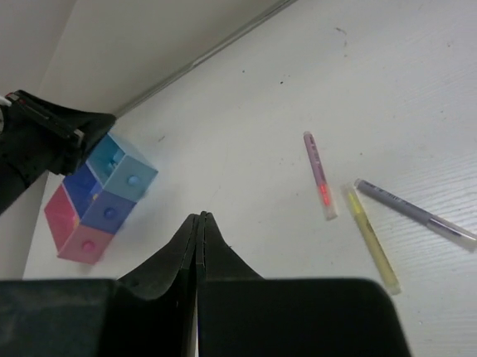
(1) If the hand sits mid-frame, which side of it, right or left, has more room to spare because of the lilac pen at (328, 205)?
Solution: left
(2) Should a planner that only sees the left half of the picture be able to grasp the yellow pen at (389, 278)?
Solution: no
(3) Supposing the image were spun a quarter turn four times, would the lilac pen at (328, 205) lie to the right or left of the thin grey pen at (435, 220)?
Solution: left
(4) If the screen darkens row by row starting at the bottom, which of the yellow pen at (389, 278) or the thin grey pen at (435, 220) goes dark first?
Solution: the yellow pen
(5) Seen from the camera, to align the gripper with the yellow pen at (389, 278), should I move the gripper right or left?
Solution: right
